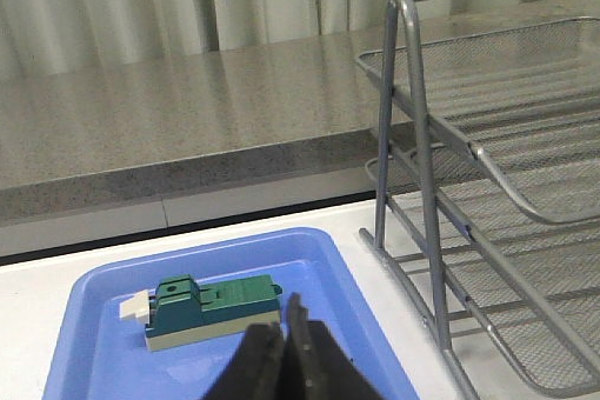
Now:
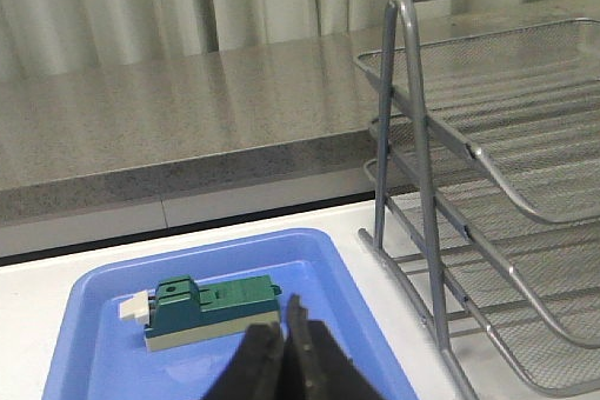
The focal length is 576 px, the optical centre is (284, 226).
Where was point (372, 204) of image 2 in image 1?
[373, 203]
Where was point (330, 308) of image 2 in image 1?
[330, 308]
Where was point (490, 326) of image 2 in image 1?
[491, 326]
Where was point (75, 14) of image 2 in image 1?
[76, 13]
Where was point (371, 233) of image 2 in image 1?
[371, 233]
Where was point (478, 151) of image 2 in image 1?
[479, 150]
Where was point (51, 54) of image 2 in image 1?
[51, 54]
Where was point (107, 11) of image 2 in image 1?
[107, 10]
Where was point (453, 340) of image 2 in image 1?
[454, 340]
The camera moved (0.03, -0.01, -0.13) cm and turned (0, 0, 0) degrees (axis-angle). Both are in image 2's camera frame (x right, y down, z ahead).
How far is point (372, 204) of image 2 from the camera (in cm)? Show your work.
Match in image 1: (373, 203)
Lens distortion: small
Corrected for the turn = (373, 203) rotated by (0, 0, 0) degrees = (373, 203)
Disparity in x = 373 - 372 = 1 px, too small to triangulate
Estimated depth ≈ 71.7 cm
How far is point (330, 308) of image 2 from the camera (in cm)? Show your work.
Match in image 1: (330, 308)
Lens distortion: small
Corrected for the turn = (330, 308) rotated by (0, 0, 0) degrees = (330, 308)
Disparity in x = 330 - 330 = 0 px, too small to triangulate
Estimated depth ≈ 53.3 cm
